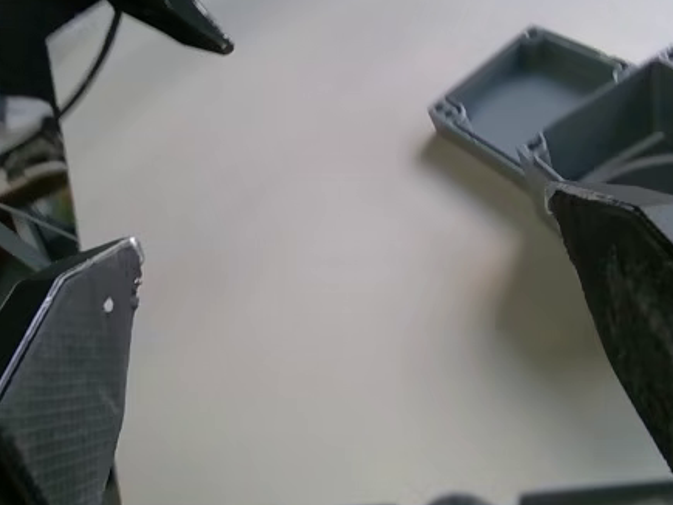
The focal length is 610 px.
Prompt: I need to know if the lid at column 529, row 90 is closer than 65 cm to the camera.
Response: yes

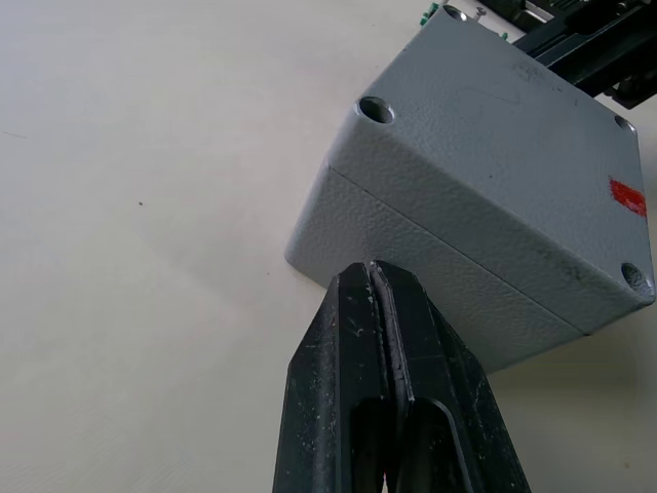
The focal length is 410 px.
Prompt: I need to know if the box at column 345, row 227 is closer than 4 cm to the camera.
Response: no

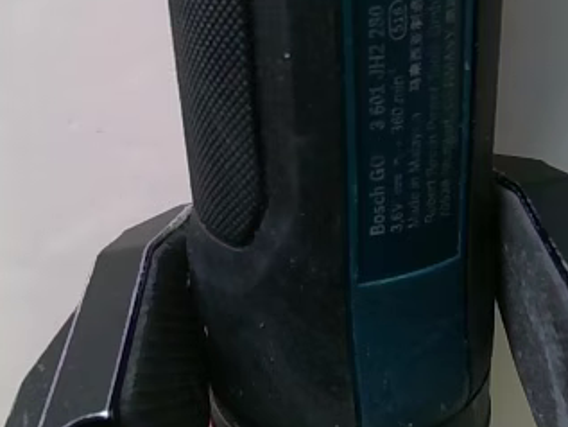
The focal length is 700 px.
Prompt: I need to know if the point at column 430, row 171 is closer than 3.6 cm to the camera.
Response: no

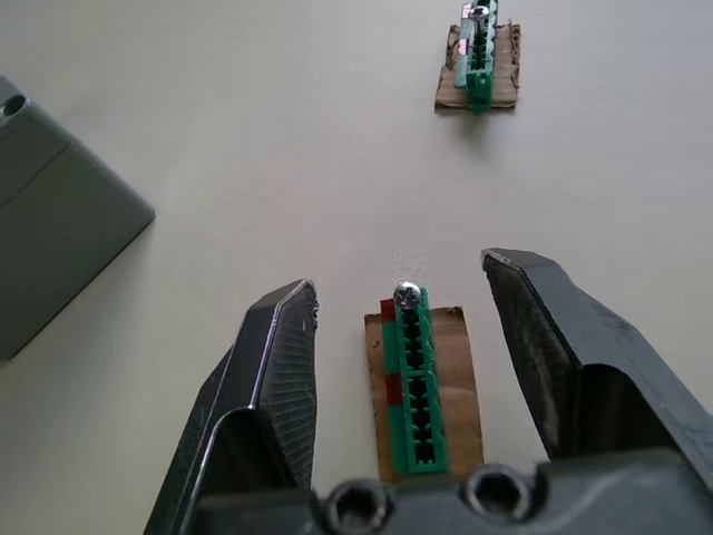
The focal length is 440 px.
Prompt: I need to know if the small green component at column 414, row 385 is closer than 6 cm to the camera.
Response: no

